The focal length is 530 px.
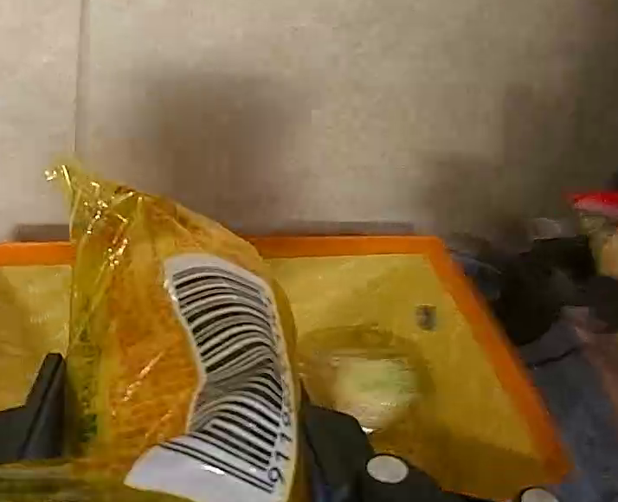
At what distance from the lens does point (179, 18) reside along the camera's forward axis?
0.953 ft

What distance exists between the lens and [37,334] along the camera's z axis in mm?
327

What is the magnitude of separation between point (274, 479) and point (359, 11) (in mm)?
321

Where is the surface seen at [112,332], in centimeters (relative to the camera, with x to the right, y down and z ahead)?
(-3.9, 1.7, 10.1)

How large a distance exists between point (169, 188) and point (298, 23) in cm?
14.9

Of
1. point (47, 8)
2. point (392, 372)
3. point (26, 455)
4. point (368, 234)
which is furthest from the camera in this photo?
point (368, 234)

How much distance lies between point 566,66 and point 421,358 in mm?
294

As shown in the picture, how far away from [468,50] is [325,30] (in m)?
0.13

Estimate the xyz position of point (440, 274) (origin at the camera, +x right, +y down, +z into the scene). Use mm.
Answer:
(106, 19, 414)

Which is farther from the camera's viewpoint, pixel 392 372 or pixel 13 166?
pixel 392 372

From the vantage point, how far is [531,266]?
1.611 feet

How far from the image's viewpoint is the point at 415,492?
3.04 inches

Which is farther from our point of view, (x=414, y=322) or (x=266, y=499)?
(x=414, y=322)

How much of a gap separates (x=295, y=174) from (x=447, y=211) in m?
0.18

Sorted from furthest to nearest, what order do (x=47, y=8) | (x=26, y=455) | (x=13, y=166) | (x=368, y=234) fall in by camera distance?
(x=368, y=234) > (x=13, y=166) > (x=47, y=8) > (x=26, y=455)

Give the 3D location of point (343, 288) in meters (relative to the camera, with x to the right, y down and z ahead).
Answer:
(0.029, 0.031, 0.439)

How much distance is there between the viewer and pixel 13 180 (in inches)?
12.54

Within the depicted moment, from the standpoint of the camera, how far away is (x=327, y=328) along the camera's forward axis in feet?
1.44

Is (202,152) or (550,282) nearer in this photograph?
(202,152)

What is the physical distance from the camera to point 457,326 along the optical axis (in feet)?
1.30

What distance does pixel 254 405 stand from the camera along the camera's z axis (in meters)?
0.09

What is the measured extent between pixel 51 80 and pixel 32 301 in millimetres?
150

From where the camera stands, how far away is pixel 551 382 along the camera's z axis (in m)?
0.51
